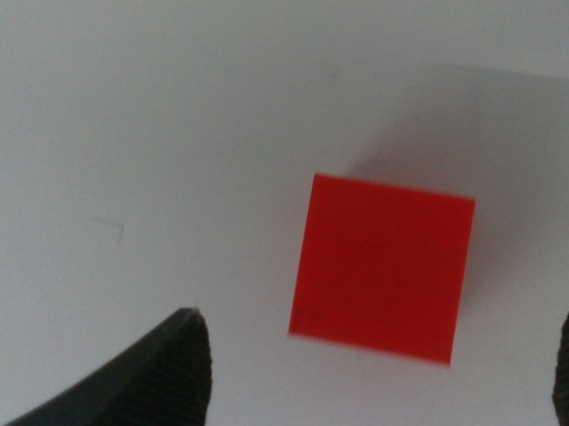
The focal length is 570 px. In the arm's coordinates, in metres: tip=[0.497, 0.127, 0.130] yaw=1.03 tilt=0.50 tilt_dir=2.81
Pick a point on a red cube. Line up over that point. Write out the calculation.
Red cube: at (382, 270)
Spot straight below the gripper: (391, 333)
Offset right in the picture ≈ -0.003 m
Offset up in the picture ≈ 0.018 m
Picture right, in the arm's axes = (cos(yaw), sin(yaw)) = (cos(1.03), sin(1.03)) = (0.515, 0.857)
Picture up, in the arm's axes = (-sin(yaw), cos(yaw)) = (-0.857, 0.515)
Move = offset right × picture right + offset up × picture up = -0.003 × (0.515, 0.857) + 0.018 × (-0.857, 0.515) = (-0.017, 0.007) m
New position = tip + move = (0.497, 0.127) + (-0.017, 0.007) = (0.480, 0.134) m
Distance to move = √((-0.017)² + 0.007²) = 0.018 m
Lined up already (within 0.02 m)? 0.018 < 0.02, so yes
